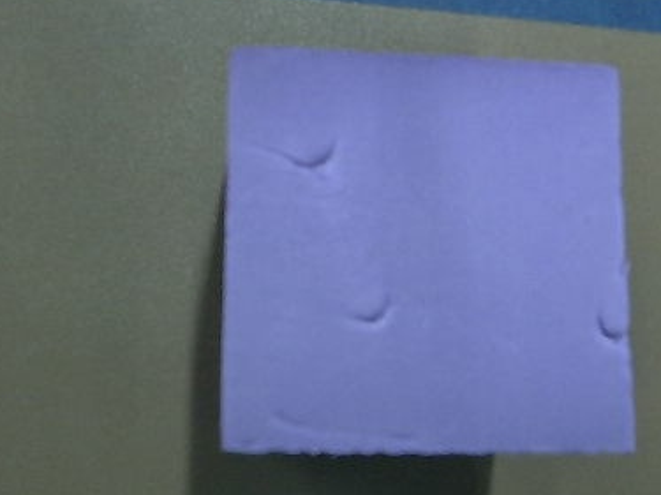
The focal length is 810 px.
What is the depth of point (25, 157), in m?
0.177
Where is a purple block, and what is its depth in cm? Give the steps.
Location: (425, 268)
Opposite edges: (226, 251), (623, 251)
Size in the image = 623 - 226 = 397 px
Physical size ≈ 6.1 cm
Distance from the camera = focal length * physical size / size in the image = 810 * 6.1 / 397 = 12.4 cm
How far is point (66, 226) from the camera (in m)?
0.177
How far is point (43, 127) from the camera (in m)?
0.178
